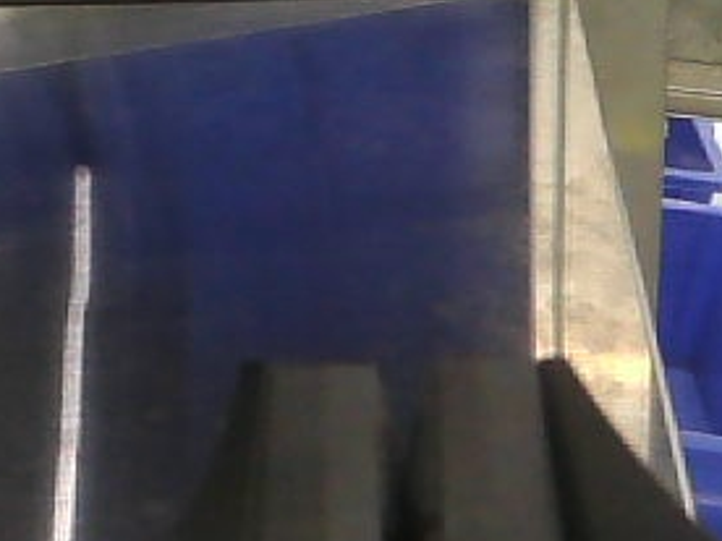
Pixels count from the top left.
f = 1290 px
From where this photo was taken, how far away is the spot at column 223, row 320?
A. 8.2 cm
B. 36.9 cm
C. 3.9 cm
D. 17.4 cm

B.

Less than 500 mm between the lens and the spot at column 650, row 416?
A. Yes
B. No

A.

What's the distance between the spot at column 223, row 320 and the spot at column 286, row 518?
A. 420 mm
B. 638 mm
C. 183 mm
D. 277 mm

D.

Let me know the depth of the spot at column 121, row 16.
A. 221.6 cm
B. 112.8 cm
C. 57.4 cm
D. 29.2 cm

C.

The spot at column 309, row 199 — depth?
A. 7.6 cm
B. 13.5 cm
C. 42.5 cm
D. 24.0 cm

C.

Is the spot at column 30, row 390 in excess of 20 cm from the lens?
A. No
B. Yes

B.

